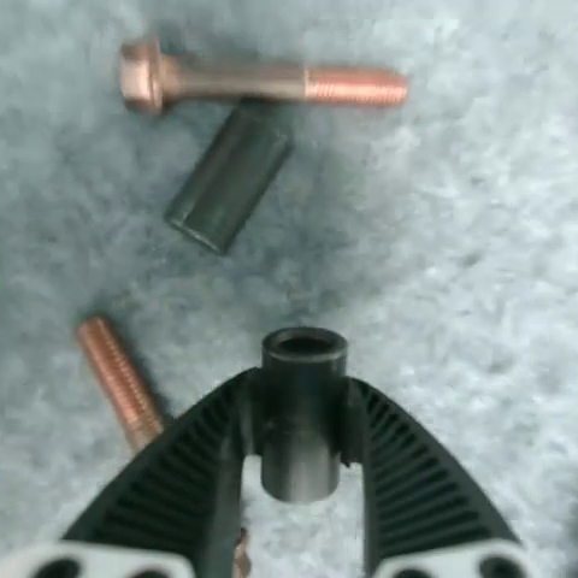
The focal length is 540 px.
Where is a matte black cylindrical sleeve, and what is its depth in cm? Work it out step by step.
Location: (219, 195)
Opposite edges: (205, 154), (263, 192)
Size in pixels = √((263 − 205)² + (192 − 154)²) = 69 px
True size ≈ 1.7 cm
Distance from the camera = focal length × true size ÷ size in pixels = 540 × 1.7 ÷ 69 = 13.3 cm
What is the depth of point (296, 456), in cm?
11.6
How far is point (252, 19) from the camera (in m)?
0.146
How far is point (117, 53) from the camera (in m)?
0.139
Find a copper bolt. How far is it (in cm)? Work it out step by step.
Location: (155, 78)
Opposite edges: (121, 75), (400, 75)
Size in pixels = 400 − 121 = 279 px
True size ≈ 7.2 cm
Distance from the camera = focal length × true size ÷ size in pixels = 540 × 7.2 ÷ 279 = 13.9 cm
